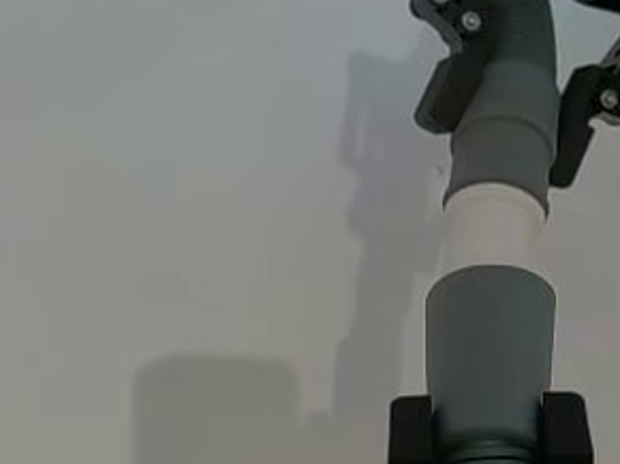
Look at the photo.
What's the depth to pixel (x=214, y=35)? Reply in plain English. Approximately 36.8 centimetres.
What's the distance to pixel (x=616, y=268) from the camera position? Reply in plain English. Roughly 47.7 centimetres from the viewpoint.
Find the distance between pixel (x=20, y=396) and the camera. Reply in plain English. Roughly 27.0 centimetres from the viewpoint.
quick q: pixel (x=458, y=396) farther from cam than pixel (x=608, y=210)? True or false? false
